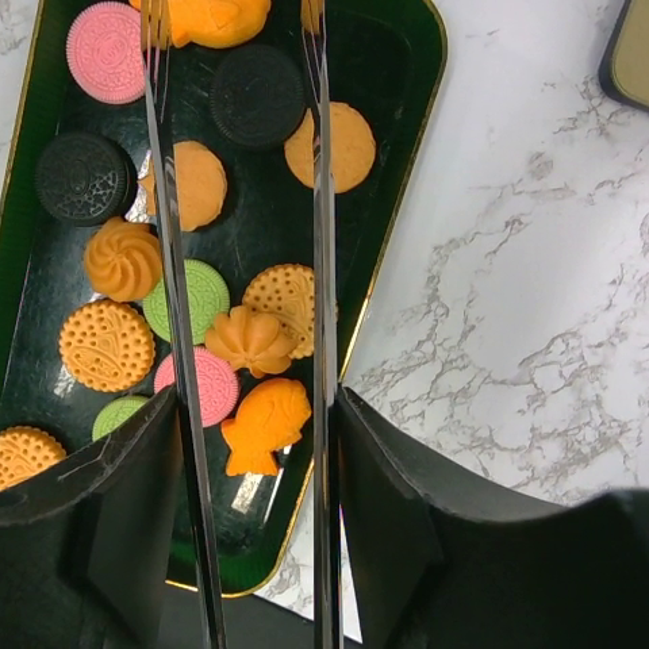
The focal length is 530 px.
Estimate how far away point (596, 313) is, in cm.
27.3
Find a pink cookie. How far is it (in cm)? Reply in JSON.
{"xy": [104, 41], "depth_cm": 24.7}
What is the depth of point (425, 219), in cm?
26.7
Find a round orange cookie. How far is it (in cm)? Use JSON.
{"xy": [107, 341], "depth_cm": 26.9}
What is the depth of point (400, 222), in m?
0.268
